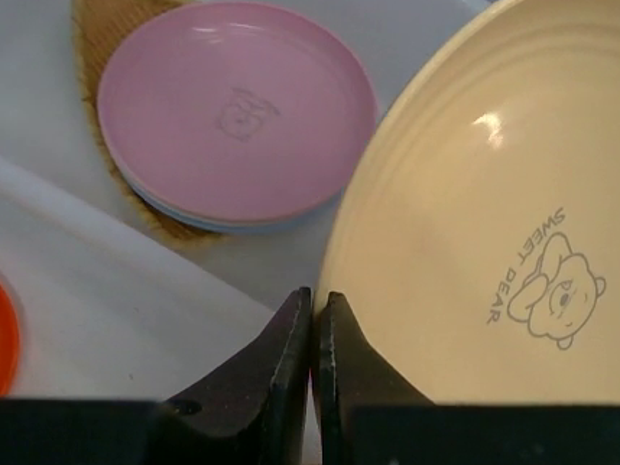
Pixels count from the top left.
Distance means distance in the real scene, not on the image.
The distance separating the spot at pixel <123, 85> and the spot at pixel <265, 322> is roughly 8.7 inches.
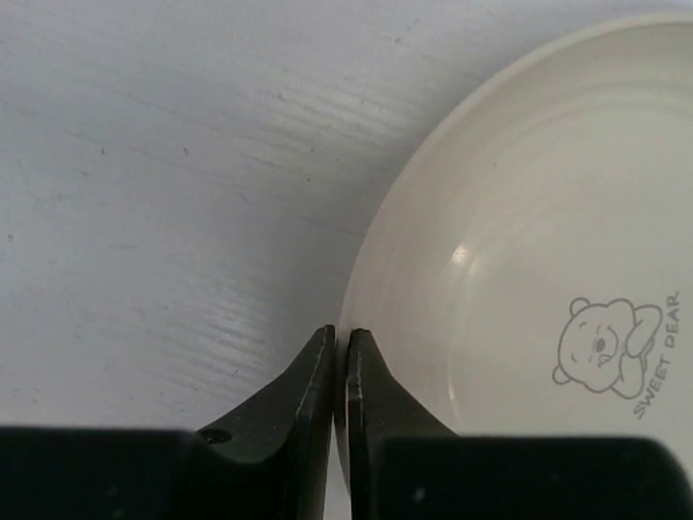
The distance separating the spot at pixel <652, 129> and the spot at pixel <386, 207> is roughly 3.4 inches.
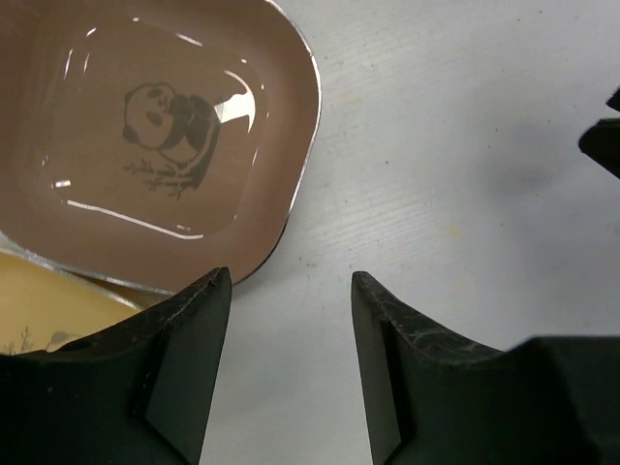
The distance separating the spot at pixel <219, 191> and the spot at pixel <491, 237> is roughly 6.7 inches.
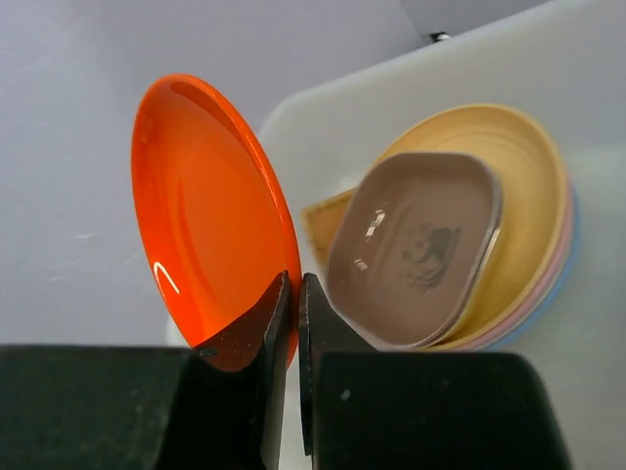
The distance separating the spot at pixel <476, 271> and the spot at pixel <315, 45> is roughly 15.4 inches.
